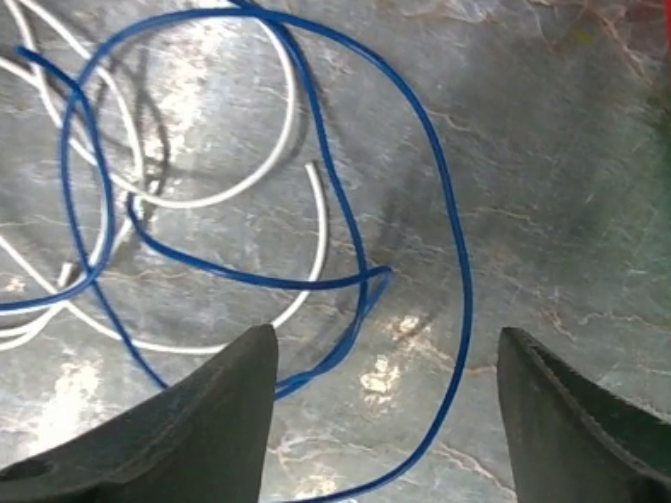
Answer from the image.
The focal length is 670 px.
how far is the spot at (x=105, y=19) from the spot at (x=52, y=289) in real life 2.7 inches
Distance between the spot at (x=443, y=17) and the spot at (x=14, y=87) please 4.0 inches
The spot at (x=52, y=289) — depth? 6.9 inches
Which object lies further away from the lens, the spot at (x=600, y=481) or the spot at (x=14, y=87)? the spot at (x=14, y=87)
